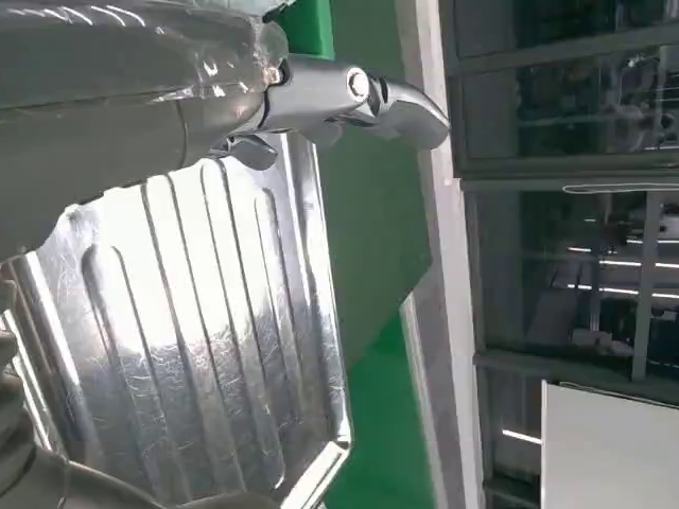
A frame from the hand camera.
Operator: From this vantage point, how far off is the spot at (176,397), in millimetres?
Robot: 259 mm
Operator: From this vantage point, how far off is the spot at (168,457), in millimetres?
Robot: 253 mm
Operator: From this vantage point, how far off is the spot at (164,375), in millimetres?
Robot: 253 mm
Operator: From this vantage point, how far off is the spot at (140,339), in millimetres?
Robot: 240 mm
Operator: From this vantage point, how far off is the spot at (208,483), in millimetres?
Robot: 278 mm
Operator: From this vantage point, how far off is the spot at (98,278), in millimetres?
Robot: 219 mm
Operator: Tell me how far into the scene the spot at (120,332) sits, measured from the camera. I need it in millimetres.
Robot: 229 mm
